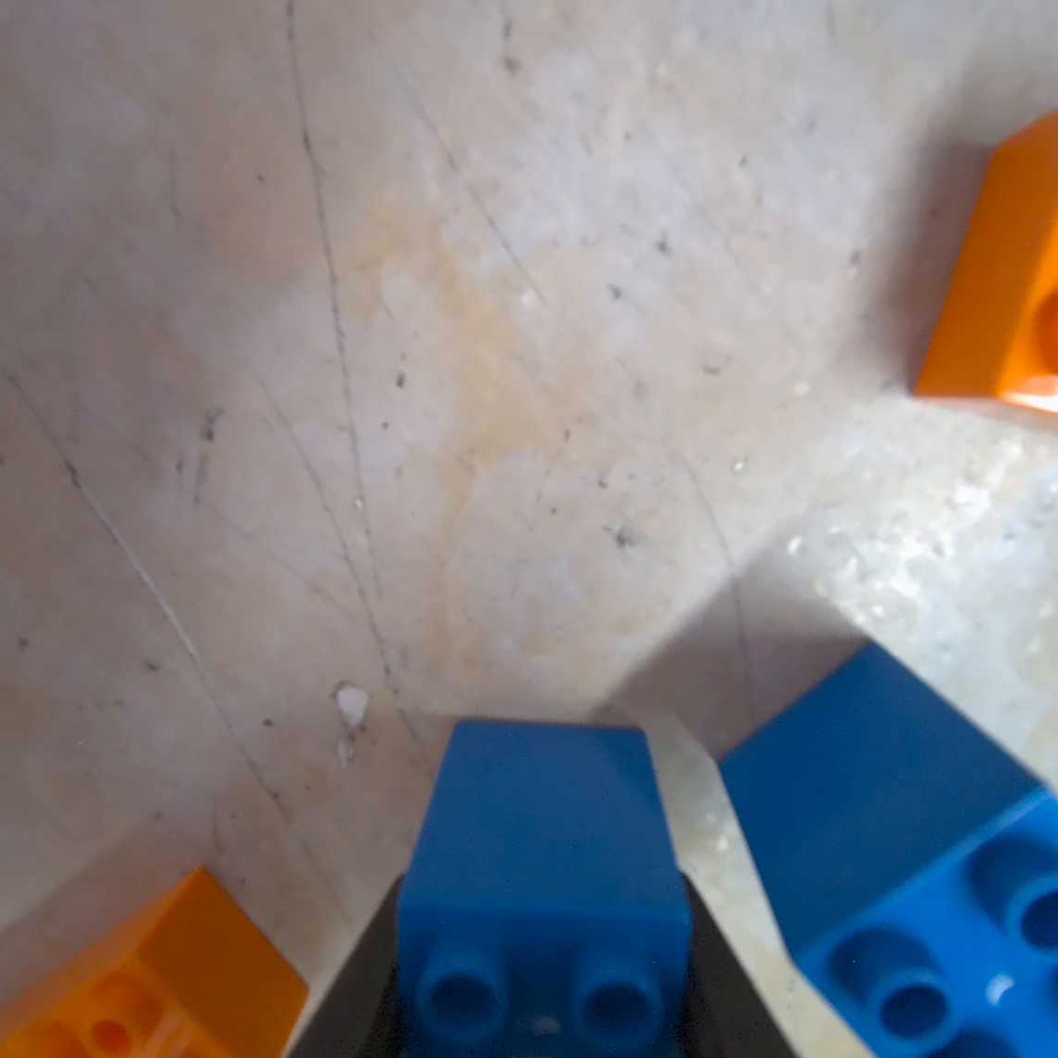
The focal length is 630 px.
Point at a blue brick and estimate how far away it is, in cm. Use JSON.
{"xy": [543, 896], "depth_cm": 6.8}
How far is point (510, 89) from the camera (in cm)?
8.3
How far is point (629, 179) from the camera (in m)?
0.084
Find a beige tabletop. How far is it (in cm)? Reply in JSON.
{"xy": [118, 385], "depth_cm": 9.5}
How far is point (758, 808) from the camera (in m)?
0.088
